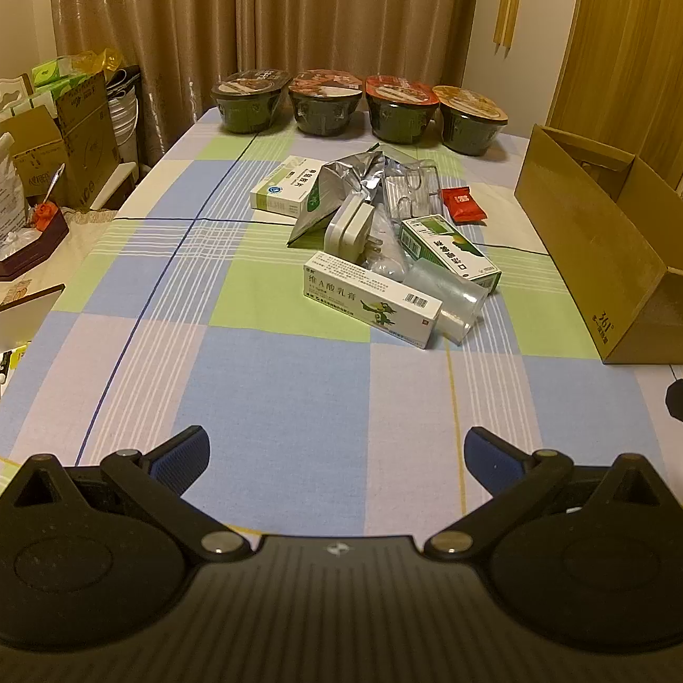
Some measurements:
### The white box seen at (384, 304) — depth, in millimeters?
339 mm

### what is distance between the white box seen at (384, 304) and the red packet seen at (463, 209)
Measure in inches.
9.1 in

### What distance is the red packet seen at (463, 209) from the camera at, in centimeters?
47.9 cm

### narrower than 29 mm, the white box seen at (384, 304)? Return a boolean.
false

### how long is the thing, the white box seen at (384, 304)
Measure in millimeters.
124 mm

